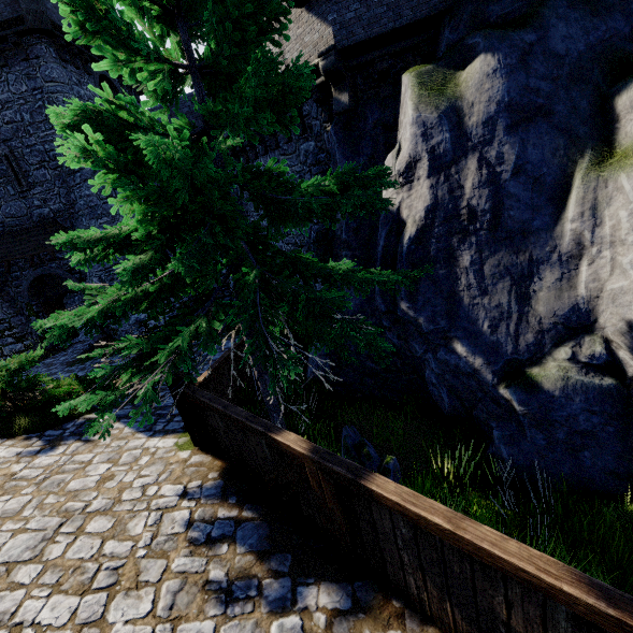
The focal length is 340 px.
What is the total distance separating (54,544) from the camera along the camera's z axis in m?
4.17

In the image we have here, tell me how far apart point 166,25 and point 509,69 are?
587 cm

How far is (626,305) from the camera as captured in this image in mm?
5306

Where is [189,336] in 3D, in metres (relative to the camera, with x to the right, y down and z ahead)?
(-1.84, 0.29, 4.93)

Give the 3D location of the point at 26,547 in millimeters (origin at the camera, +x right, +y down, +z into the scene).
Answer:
(-3536, 2807, 4138)

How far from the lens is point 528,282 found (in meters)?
6.12

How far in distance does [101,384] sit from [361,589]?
4.18 metres

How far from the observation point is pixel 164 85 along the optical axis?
15.6 ft

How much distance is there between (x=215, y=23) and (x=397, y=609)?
700 centimetres

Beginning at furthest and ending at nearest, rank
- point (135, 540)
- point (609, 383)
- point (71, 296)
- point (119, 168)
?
1. point (71, 296)
2. point (609, 383)
3. point (135, 540)
4. point (119, 168)

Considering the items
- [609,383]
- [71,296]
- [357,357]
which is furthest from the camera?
[71,296]

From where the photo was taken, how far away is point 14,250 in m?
16.7

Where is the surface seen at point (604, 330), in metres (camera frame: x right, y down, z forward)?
(4.57, 0.22, 5.60)

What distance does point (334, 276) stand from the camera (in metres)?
5.76

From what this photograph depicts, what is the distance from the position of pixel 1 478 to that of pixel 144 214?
501 cm

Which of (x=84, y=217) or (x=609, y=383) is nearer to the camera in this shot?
(x=609, y=383)

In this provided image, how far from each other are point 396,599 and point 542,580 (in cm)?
200

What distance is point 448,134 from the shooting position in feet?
21.7

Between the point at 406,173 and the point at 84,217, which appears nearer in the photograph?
the point at 406,173

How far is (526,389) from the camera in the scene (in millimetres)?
5949

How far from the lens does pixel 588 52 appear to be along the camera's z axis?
238 inches

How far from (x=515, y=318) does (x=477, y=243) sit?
59.4 inches

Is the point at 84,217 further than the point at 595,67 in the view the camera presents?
Yes
